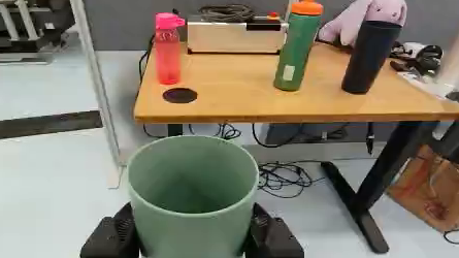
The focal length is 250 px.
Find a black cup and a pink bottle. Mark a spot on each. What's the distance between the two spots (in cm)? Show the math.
Black cup: at (375, 38), depth ≈ 56.4 cm
Pink bottle: at (167, 23), depth ≈ 58.8 cm
Offset in the image plane ≈ 48.7 cm
Depth offset = 58.8 − 56.4 = 2.4 cm
Distance = √(offset in the image plane² + depth offset²) = √(48.7² + 2.4²) = 48.8 cm
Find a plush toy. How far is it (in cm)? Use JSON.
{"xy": [385, 5], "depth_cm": 77.0}
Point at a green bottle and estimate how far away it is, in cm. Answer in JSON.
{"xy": [306, 10], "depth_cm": 54.2}
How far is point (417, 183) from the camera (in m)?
1.168
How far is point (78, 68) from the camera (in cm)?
257.0
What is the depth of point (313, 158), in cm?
146.8
